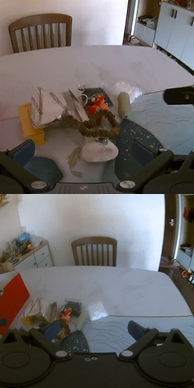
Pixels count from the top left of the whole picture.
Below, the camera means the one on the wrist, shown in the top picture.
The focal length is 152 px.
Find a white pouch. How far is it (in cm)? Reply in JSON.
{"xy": [98, 150], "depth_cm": 19.8}
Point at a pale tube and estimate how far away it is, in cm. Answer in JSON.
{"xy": [123, 102], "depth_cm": 27.4}
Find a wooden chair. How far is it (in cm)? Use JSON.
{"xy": [40, 30], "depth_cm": 96.9}
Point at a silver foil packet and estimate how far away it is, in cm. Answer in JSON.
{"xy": [48, 109], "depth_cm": 22.9}
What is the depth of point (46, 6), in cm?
90.6
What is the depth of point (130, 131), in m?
0.26
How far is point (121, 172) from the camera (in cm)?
19.9
